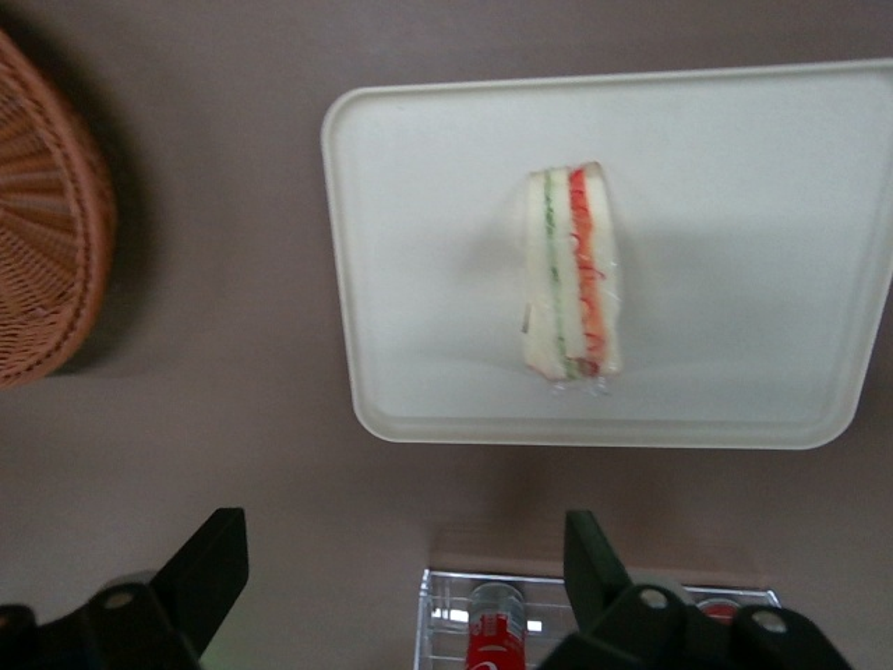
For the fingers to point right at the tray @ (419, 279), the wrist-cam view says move up.
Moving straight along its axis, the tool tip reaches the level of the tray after twenty-five centimetres.
